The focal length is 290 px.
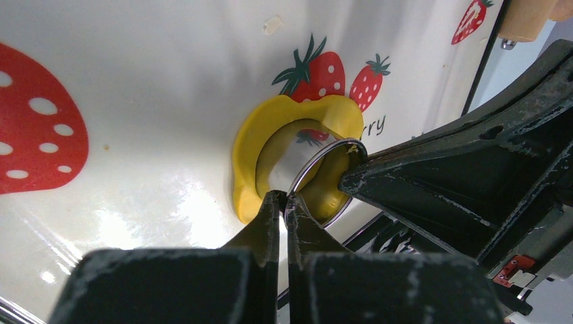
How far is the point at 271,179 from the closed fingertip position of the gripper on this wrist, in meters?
0.01

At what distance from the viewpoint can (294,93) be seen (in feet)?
0.50

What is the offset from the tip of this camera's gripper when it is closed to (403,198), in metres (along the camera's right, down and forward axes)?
(0.065, 0.001, 0.012)

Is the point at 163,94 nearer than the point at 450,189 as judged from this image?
Yes

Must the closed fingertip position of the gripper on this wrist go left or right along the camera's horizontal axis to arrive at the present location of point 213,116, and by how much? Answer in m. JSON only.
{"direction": "left", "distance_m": 0.031}

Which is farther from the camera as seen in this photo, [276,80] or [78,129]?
[276,80]

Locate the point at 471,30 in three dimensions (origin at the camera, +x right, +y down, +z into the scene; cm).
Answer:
(15.6, -11.2, 24.5)

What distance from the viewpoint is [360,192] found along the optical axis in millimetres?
170

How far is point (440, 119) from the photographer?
0.985 feet

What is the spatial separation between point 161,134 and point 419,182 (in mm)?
128

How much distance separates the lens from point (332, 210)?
0.18 metres

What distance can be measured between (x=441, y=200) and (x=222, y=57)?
12.8 centimetres

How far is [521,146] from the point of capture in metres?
0.12

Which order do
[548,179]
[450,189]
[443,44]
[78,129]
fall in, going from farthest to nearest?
[443,44]
[450,189]
[548,179]
[78,129]

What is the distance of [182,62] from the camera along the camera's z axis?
10.8cm

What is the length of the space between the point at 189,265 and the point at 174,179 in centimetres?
10.6

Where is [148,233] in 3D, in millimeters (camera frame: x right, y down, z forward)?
(-66, 34, 137)

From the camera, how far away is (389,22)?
6.81 inches

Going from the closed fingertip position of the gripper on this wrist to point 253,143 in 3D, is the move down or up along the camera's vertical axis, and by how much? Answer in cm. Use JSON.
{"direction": "up", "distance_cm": 2.9}

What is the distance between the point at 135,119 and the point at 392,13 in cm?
15.2

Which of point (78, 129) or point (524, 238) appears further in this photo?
point (524, 238)

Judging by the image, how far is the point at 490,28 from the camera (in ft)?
0.87

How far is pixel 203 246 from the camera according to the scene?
0.17 meters

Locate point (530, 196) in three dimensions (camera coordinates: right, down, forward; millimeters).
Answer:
(103, 14, 122)

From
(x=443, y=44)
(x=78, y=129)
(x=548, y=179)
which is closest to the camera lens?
(x=78, y=129)

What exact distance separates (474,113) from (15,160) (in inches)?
7.52

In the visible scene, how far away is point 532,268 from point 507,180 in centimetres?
4.0
